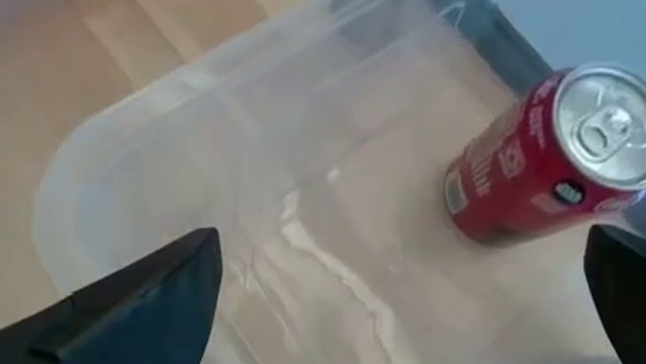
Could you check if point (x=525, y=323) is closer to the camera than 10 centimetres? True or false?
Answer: False.
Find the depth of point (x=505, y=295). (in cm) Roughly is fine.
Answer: 31
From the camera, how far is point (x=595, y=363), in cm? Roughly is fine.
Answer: 31
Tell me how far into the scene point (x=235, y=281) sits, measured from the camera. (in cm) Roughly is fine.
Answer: 30
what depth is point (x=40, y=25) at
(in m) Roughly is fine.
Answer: 0.33
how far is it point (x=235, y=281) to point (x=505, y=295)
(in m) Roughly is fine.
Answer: 0.16
